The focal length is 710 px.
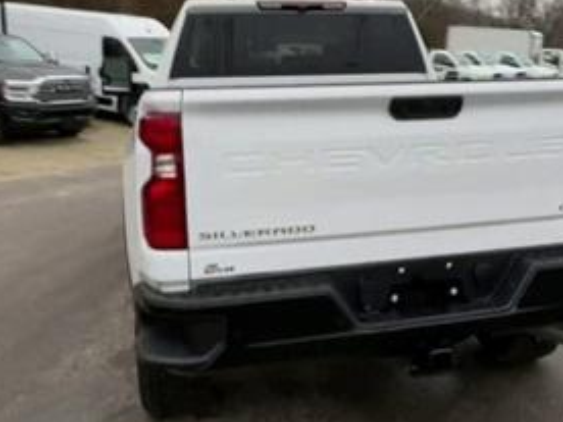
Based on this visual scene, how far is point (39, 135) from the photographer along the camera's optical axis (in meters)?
14.7

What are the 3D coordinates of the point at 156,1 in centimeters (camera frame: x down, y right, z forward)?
(-1056, -614, 3707)

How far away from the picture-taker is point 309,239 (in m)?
2.57

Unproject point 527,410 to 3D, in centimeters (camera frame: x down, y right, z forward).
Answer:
(98, 120, 336)

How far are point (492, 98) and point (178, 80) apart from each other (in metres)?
2.46

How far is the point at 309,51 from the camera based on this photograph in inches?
189

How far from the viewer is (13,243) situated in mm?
7269

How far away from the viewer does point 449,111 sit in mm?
2617

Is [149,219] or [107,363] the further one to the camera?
[107,363]

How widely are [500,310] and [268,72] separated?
263 centimetres

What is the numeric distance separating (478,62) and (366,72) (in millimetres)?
34940

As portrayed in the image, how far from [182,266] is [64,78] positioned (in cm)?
1203

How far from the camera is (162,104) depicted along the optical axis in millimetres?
2416

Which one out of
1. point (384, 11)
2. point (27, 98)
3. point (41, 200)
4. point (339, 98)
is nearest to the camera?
point (339, 98)

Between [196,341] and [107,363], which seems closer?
[196,341]

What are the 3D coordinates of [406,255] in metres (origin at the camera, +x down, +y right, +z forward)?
(0.17, 0.48, 2.65)

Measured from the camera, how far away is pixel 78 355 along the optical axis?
441 centimetres

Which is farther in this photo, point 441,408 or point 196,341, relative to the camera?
point 441,408

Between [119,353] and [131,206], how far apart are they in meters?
1.59

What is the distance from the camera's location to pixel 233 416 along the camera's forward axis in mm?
3512

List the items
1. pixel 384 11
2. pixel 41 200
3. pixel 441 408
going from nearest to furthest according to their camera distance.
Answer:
pixel 441 408 < pixel 384 11 < pixel 41 200

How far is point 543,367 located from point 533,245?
1.38 meters

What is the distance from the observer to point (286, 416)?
349cm
